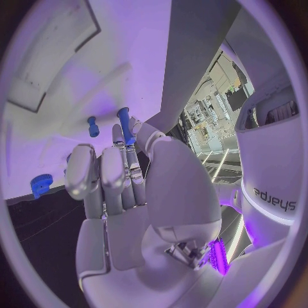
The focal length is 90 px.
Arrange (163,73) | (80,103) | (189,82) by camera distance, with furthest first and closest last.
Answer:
(189,82)
(163,73)
(80,103)

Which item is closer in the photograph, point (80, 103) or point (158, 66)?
point (80, 103)

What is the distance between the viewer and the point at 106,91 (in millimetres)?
80

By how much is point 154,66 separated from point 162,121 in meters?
0.247

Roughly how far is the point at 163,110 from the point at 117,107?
0.157 metres

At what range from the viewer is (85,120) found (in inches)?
3.54

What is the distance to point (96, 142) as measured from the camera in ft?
0.505

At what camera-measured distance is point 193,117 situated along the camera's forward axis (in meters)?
3.055

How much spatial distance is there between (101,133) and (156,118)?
179mm

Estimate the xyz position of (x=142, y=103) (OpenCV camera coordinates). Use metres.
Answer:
(-0.016, -0.074, 0.147)

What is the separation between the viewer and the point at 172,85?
0.152 m

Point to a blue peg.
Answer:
[125, 126]

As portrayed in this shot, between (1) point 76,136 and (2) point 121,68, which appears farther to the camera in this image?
(1) point 76,136

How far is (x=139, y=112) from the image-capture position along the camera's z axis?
0.559 ft

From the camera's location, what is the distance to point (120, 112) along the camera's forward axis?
0.120m

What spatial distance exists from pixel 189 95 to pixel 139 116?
0.192m

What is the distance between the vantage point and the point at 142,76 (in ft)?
0.315

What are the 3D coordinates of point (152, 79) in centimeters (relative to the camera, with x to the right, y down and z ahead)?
(0.2, -8.8, 11.0)
